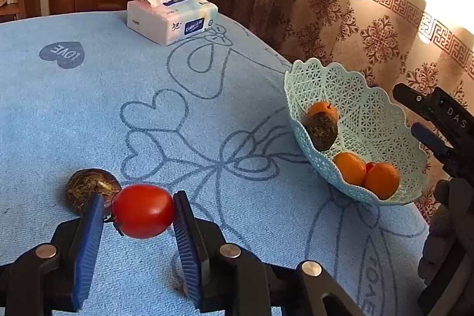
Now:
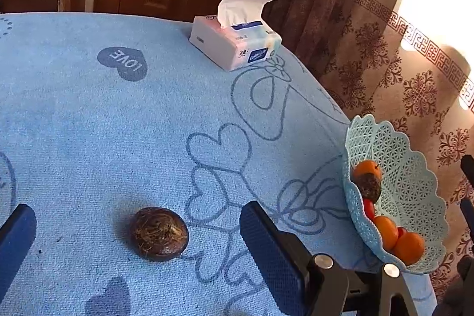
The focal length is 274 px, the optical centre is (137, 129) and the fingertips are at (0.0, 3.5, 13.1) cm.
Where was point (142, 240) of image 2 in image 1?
[74, 197]
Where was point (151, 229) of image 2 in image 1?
[81, 186]
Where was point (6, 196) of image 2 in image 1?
out of view
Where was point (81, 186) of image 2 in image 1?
[24, 162]
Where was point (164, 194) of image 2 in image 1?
[99, 158]
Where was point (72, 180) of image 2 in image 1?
[16, 159]
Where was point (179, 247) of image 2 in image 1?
[111, 201]
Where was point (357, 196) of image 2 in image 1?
[305, 135]
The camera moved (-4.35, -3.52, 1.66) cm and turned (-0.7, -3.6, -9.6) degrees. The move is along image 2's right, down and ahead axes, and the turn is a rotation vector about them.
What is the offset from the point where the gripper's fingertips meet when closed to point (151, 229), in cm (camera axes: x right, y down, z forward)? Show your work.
Match in image 1: (81, 186)
Lens distortion: small
Without the rotation = (81, 186) rotated by (0.7, 3.6, 9.6) degrees = (90, 173)
Disparity in x = 90 - 151 = -61 px
Pixels from centre = 90 - 137 = -47 px
Depth = (focal length * move right - pixels from centre * move ahead) / disparity = (274 * (-4.35) - (-47) * 1.66) / (-61) = (-1191.9 - (-78.02)) / (-61) = -1113.88 / (-61) = 18.3 cm
Right of the camera: about 0.9 cm
Down from the camera: about 7.0 cm
From the fingertips = (right, down, depth) - fingertips = (0.9, 7.0, 18.3) - (0.0, 3.5, 13.1) = (0.9, 3.5, 5.2) cm
Between the fingers? no
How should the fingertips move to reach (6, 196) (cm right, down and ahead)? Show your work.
Match in image 1: out of view, so can't triangulate
Depth by eye: about 19.6 cm
Right of the camera: about -10.5 cm
Down from the camera: about 5.3 cm
From the fingertips = (right, down, depth) - fingertips = (-10.5, 5.3, 19.6) - (0.0, 3.5, 13.1) = (-10.5, 1.8, 6.5) cm
Between the fingers? no
